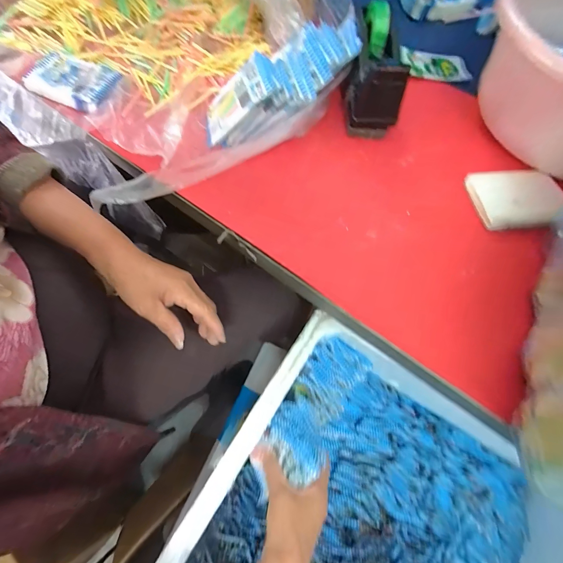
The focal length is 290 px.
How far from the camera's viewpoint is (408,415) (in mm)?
454

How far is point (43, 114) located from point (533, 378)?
602 millimetres

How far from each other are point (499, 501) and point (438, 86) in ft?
2.015

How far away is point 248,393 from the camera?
57.2 cm

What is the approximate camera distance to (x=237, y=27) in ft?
1.508

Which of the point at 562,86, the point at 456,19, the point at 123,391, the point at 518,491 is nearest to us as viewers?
the point at 562,86

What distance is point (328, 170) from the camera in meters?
0.362

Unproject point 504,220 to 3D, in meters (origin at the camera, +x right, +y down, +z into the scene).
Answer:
(0.250, -0.069, 0.323)

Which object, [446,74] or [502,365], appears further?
[446,74]

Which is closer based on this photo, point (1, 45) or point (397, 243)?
point (397, 243)

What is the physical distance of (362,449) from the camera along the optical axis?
445 mm

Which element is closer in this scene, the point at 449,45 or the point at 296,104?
the point at 296,104

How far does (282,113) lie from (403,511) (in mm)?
559

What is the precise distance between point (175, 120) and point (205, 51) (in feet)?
0.466

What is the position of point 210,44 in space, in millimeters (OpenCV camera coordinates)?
(-108, -360, 437)

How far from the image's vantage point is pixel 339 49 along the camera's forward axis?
356 mm

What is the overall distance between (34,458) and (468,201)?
486 mm

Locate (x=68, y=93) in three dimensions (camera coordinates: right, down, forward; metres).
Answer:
(-0.280, -0.246, 0.378)

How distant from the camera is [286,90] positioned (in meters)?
0.332

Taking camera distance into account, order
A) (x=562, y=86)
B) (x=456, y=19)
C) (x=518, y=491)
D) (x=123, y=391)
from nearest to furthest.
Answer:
(x=562, y=86), (x=123, y=391), (x=518, y=491), (x=456, y=19)

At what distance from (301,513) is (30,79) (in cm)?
63.4

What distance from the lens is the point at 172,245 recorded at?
1.375 feet

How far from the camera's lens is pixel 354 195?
0.339 m
